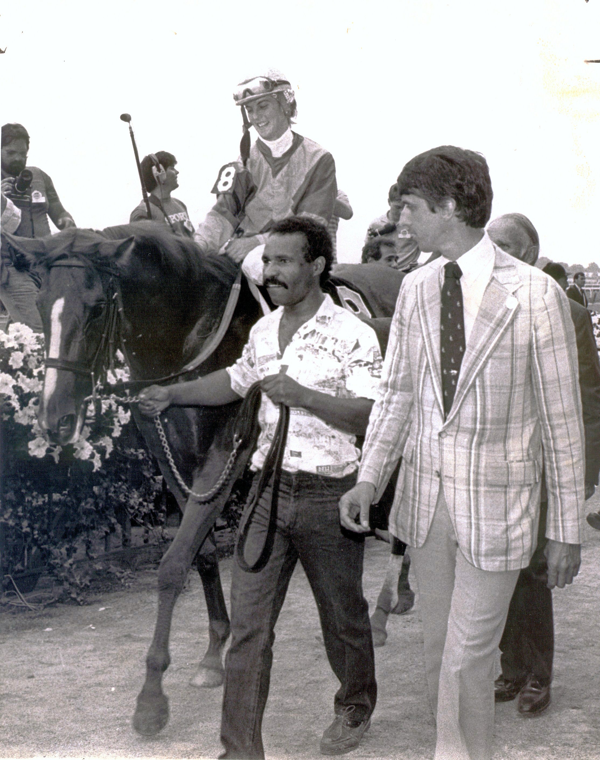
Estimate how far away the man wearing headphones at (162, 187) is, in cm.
377.3
